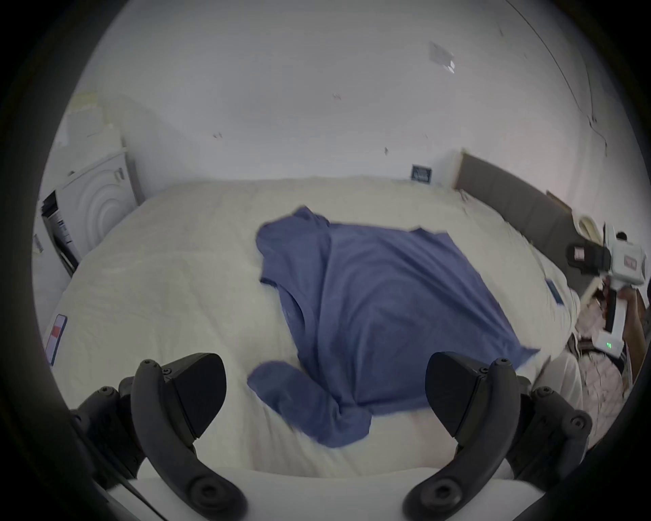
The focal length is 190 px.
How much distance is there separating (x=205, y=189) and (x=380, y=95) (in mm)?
1079

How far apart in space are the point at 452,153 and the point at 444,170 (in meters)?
0.15

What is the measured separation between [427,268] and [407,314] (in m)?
0.16

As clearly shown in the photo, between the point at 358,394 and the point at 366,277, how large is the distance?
0.24 metres

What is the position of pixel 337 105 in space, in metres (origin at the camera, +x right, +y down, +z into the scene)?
(0.062, -0.837, 0.817)

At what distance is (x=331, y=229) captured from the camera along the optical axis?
0.52m

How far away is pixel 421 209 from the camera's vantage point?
749mm

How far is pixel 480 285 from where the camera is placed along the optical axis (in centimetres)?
42.1

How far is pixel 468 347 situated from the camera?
0.28 m

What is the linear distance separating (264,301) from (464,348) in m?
0.40

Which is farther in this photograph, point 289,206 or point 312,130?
point 312,130

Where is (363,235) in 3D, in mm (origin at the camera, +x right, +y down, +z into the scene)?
(105, -73, 530)

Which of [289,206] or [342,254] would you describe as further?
[289,206]

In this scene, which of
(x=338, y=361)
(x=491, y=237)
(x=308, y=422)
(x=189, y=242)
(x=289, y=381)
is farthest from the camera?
(x=491, y=237)

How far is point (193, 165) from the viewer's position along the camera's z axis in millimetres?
849

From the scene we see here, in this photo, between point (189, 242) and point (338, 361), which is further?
point (189, 242)

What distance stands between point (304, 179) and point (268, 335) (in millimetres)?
852

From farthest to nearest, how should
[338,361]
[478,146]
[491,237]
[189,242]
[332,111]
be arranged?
1. [478,146]
2. [332,111]
3. [491,237]
4. [189,242]
5. [338,361]

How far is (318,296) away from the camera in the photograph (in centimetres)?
35.9

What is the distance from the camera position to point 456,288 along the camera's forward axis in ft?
1.32

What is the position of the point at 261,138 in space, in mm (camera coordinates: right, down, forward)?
(-345, -659, 865)

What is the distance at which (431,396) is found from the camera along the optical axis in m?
0.07

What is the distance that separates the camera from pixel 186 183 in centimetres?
87.8
